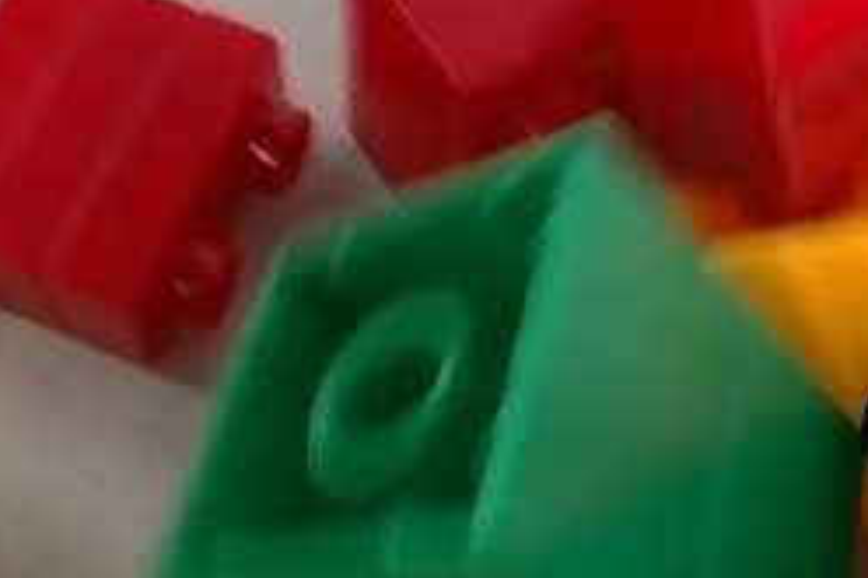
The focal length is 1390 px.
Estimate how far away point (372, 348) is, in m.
0.093
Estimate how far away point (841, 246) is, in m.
0.105
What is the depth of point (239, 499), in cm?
9.3
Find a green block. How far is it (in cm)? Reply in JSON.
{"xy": [512, 471], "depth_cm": 7.8}
